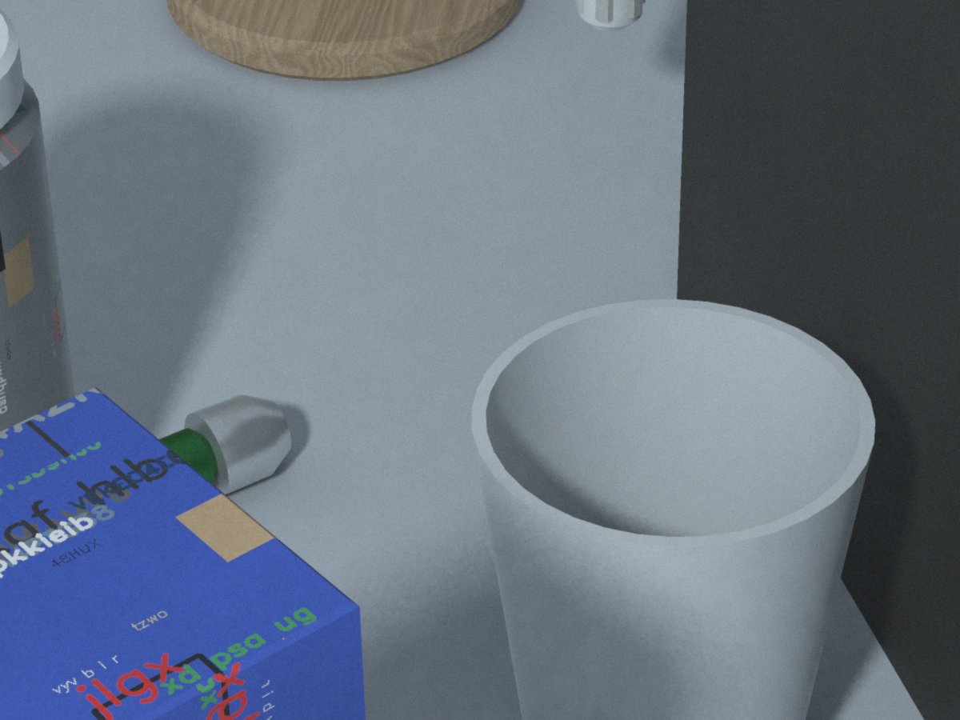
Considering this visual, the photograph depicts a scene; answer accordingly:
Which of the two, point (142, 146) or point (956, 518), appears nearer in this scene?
point (956, 518)

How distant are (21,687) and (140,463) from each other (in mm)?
45

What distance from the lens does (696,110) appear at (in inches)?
29.48

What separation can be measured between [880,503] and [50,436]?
0.319 m

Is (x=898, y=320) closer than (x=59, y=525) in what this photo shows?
No

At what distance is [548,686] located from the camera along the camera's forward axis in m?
0.600

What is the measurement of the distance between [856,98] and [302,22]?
0.303 metres

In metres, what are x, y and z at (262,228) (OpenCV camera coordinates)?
(-0.064, -0.038, 0.829)

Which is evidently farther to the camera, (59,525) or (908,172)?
(908,172)

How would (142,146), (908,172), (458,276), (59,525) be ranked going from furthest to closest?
(142,146)
(458,276)
(908,172)
(59,525)

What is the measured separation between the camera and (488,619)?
691 millimetres

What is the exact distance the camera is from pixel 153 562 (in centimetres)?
36.3

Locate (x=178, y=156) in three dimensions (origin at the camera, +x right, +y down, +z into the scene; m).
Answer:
(-0.092, -0.062, 0.861)

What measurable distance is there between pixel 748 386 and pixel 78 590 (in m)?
0.285

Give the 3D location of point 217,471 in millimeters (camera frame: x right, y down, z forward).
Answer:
(-67, 28, 723)

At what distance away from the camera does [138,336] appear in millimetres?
787

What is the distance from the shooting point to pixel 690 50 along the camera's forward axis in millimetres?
745

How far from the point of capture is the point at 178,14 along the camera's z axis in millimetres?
915

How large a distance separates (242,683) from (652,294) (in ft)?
1.514

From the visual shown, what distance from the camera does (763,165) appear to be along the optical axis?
703mm

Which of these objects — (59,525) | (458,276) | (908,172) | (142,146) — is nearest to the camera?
(59,525)

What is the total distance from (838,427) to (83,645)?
28.0 centimetres

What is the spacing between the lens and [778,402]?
2.028 ft
